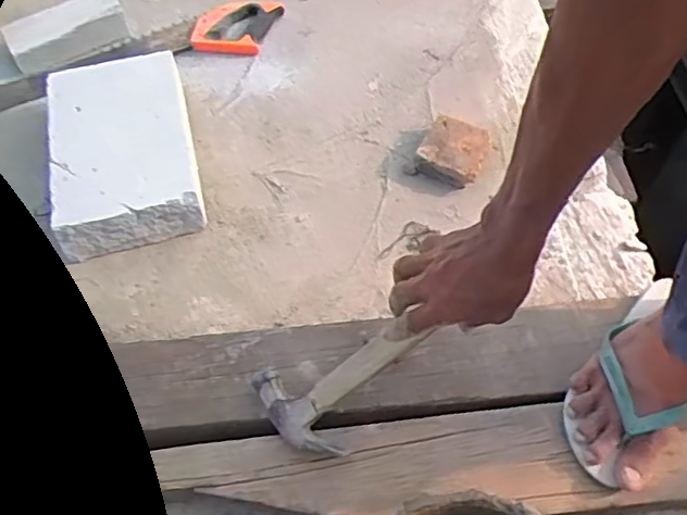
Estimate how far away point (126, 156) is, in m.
0.988
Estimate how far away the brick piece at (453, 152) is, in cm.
104.1
